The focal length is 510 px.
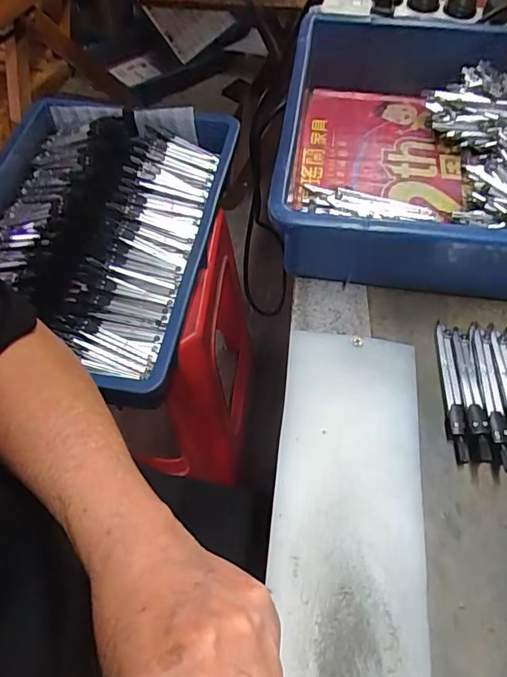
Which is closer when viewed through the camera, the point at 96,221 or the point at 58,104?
the point at 96,221

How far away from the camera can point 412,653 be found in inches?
10.42

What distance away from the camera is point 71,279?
57.2 centimetres

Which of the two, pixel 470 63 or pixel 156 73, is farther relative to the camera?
pixel 156 73

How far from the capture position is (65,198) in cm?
60.3

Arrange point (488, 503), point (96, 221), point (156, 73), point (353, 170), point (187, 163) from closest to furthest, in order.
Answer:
point (488, 503) → point (353, 170) → point (96, 221) → point (187, 163) → point (156, 73)

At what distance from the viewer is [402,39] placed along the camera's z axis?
1.596 feet

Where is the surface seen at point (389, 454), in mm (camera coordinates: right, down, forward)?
(89, 76, 326)

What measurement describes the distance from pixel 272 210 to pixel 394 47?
254 millimetres

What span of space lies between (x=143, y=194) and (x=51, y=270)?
5.95 inches

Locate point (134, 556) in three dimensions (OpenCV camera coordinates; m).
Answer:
(-0.054, 0.099, 0.222)

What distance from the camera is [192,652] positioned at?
177mm

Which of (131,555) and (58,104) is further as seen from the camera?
(58,104)

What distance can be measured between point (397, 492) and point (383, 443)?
0.033 m

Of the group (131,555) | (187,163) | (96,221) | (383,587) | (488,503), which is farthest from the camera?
(187,163)

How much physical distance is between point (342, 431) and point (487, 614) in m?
0.136

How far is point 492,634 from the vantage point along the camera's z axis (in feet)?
0.913

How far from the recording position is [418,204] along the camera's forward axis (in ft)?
1.502

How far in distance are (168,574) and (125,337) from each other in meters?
0.353

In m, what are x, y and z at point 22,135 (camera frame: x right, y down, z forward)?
(-0.299, -0.259, 0.677)

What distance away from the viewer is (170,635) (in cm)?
18.4

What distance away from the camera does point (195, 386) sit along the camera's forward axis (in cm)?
64.7

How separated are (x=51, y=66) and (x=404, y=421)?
108.0 centimetres
